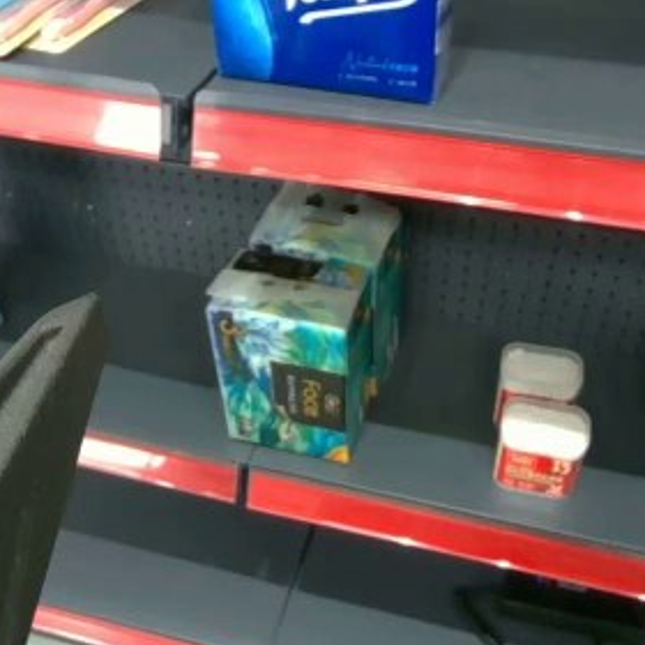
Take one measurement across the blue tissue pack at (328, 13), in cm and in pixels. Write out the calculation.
True span ≈ 15.7 cm
Endpoints: (213, 13), (450, 13)
Apparent span = 450 − 213 = 237 px
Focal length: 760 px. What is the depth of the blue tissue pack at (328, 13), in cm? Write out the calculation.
Distance = focal length × true span ÷ apparent span = 760 × 15.7 ÷ 237 = 50.3 cm
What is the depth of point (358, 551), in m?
1.071
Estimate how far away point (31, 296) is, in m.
0.928
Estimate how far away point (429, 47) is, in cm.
47.8
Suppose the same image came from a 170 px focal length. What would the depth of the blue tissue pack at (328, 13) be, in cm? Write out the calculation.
Distance = focal length × true span ÷ apparent span = 170 × 15.7 ÷ 237 = 11.3 cm
